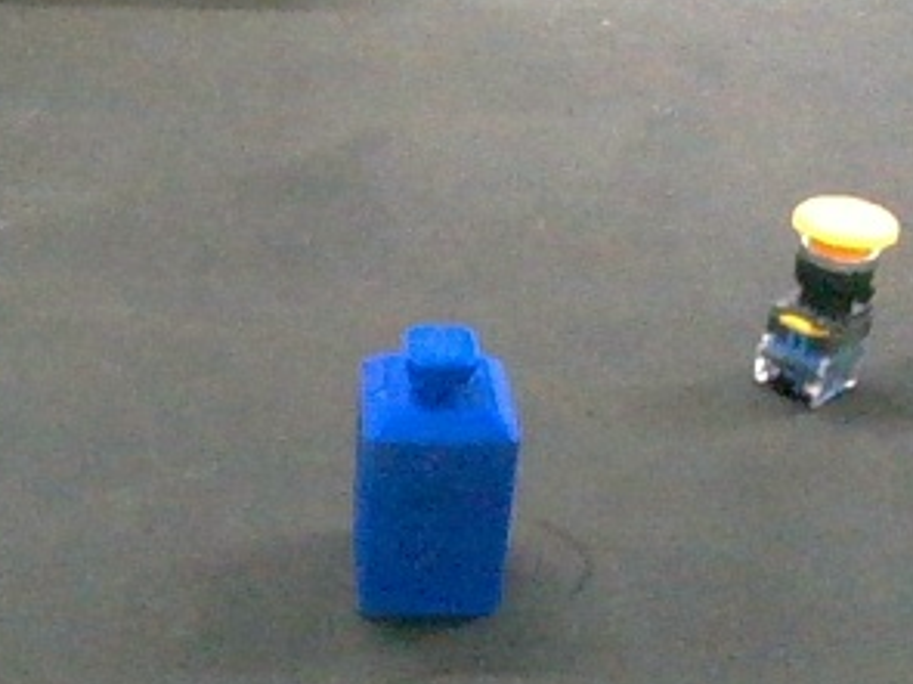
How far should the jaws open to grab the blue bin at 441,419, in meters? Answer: ~0.047 m
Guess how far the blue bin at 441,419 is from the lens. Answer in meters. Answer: ~0.373 m
